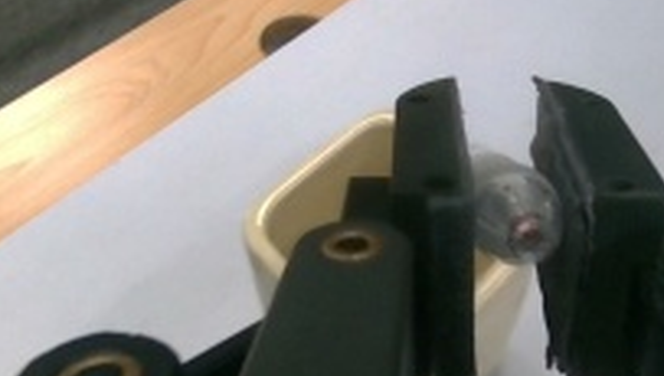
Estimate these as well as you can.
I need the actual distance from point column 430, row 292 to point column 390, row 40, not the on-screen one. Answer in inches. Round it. Straight line: 14in.
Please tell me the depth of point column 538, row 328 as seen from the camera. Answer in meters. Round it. Close to 0.32m.
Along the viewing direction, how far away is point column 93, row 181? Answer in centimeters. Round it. It's roughly 38cm from the lens.
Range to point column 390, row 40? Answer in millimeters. Its depth is about 440mm.
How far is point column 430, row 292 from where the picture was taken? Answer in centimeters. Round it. 9cm, roughly.
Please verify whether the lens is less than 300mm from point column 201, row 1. No.
